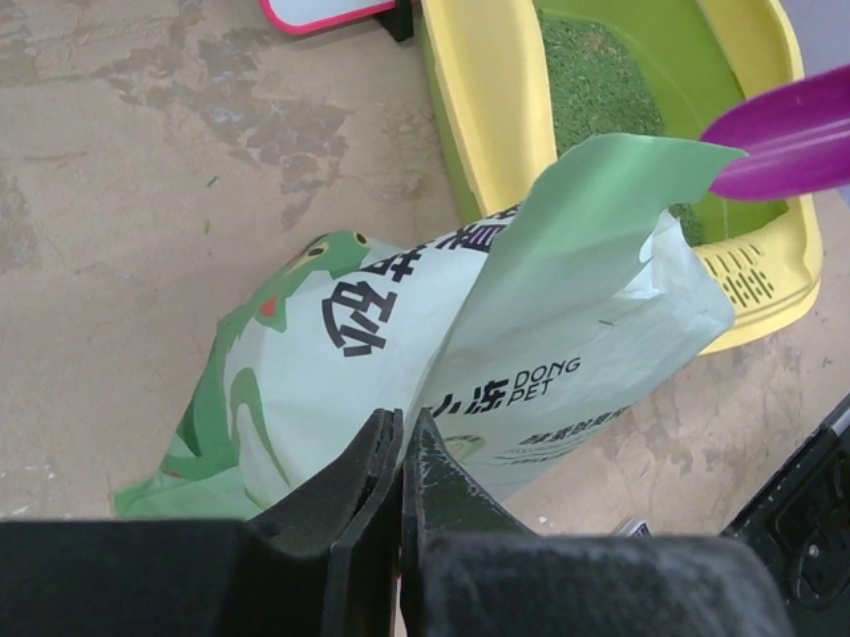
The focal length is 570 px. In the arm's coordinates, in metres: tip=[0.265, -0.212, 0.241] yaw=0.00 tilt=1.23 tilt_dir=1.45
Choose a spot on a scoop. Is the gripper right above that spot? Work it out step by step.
Scoop: pixel (846, 126)
Going straight down, the gripper lands at: (299, 495)
Error right in the picture ≈ 0.230 m
Error up in the picture ≈ 0.166 m
Picture right, in the arm's axes = (cos(yaw), sin(yaw)) = (cos(0.00), sin(0.00)) = (1.000, 0.000)
Picture up, in the arm's axes = (-sin(yaw), cos(yaw)) = (0.000, 1.000)
Move = error right × picture right + error up × picture up = 0.230 × (1.000, 0.000) + 0.166 × (0.000, 1.000) = (0.230, 0.166) m
Target = tip + move = (0.265, -0.212) + (0.230, 0.166) = (0.495, -0.046) m
Distance to move = √(0.230² + 0.166²) = 0.284 m
Lined up (within 0.02 m)? 0.284 ≥ 0.02, so no
